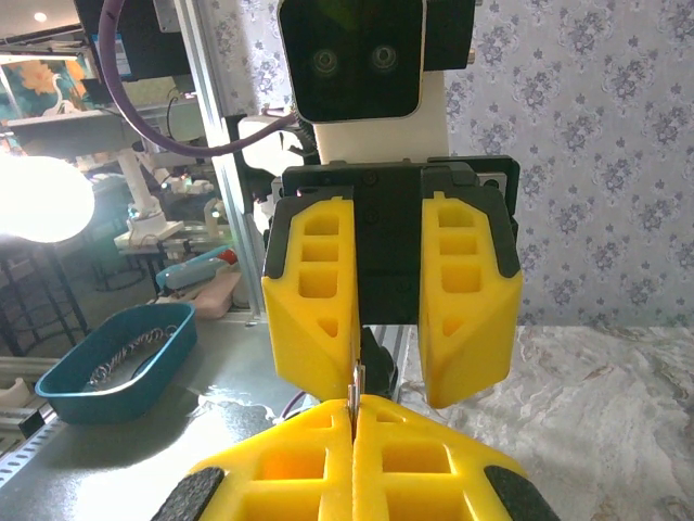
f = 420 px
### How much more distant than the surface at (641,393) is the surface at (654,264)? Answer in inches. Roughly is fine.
5 inches

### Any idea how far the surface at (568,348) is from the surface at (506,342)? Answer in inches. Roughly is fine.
23 inches

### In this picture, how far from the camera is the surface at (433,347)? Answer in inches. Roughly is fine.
4 inches

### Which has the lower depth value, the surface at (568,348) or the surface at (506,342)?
The surface at (506,342)

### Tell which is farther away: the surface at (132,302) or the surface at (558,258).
The surface at (132,302)

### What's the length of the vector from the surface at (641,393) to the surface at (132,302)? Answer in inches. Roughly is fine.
121 inches

